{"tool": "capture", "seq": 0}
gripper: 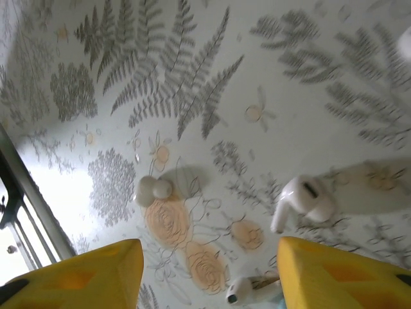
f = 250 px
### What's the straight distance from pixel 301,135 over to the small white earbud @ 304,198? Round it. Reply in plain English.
roughly 1 inch

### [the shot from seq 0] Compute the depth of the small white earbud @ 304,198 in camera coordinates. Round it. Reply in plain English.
I'd say 4 inches.

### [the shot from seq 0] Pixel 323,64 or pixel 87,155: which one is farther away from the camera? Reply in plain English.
My answer is pixel 87,155.

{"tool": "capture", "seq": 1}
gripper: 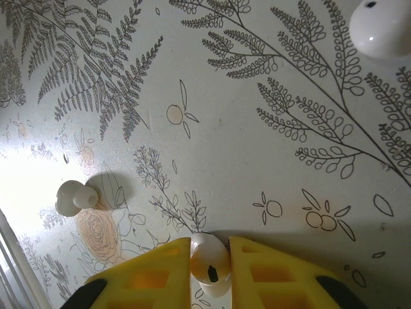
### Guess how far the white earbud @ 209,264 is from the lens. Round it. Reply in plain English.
3 inches or so.

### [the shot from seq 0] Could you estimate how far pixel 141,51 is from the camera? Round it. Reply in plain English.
Depth: 7 inches.

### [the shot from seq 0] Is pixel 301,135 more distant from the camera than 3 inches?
yes

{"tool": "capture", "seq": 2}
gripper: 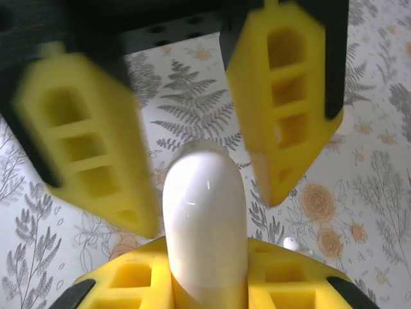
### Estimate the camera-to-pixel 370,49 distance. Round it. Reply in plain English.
Its depth is about 15 inches.

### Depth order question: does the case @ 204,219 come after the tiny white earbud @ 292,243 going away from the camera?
no

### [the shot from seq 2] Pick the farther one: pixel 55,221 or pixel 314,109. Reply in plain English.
Pixel 55,221 is farther.

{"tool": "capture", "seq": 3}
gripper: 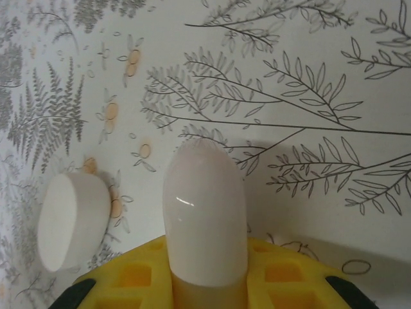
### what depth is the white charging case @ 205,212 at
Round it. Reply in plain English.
It's 2 inches away.

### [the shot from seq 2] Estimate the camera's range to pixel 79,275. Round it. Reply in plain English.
Roughly 8 inches from the viewpoint.

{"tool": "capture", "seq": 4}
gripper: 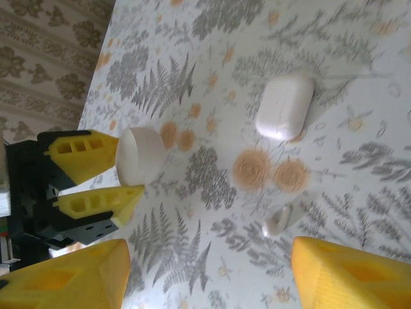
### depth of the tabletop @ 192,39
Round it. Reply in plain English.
About 14 inches.

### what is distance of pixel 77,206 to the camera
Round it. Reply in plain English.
7 inches or so.

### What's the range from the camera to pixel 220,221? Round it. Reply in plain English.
It's roughly 10 inches from the lens.

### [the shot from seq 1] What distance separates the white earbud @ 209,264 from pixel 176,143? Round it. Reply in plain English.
I get 2 inches.

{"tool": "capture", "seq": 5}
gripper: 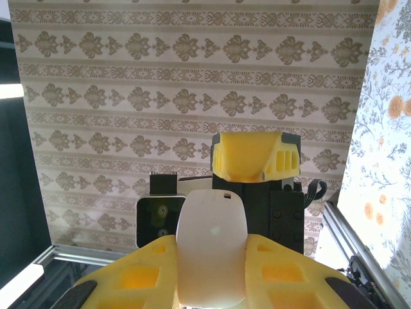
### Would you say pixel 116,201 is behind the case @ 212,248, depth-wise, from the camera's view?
yes

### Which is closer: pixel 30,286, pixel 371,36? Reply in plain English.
It looks like pixel 371,36 is nearer.

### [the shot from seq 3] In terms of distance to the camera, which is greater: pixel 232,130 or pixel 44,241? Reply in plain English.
Pixel 44,241.

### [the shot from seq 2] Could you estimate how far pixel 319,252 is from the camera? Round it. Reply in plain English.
Its depth is about 10 inches.

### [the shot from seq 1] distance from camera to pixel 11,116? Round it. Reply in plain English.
7 inches from the camera.

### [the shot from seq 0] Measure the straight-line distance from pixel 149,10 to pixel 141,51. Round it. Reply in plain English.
Straight line: 1 inch.

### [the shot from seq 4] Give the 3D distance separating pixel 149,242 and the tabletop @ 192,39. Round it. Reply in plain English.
About 11 inches.

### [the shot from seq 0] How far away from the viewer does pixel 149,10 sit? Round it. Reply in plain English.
Close to 6 inches.

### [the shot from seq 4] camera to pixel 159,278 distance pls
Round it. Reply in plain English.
Around 12 inches.

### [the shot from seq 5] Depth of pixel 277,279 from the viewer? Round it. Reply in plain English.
I'd say 3 inches.

